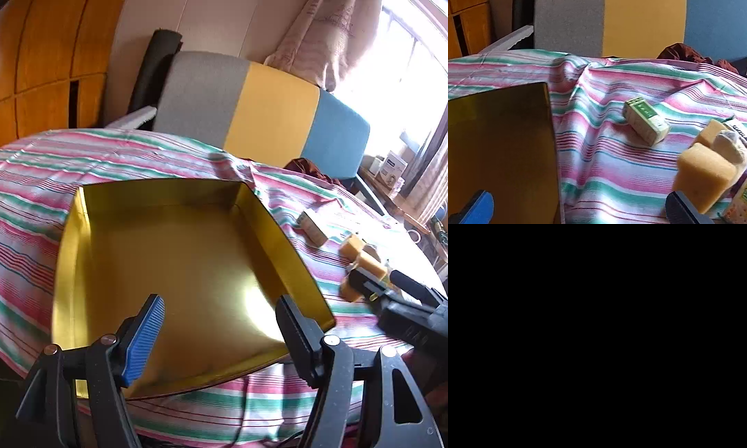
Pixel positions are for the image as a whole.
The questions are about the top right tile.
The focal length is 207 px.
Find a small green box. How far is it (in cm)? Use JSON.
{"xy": [645, 120], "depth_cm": 27.4}
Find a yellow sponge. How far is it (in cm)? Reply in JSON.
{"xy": [704, 181], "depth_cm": 15.4}
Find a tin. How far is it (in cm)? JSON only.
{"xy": [486, 157], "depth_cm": 27.8}
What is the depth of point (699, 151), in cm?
17.5
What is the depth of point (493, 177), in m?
0.251
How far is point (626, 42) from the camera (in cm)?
88.5
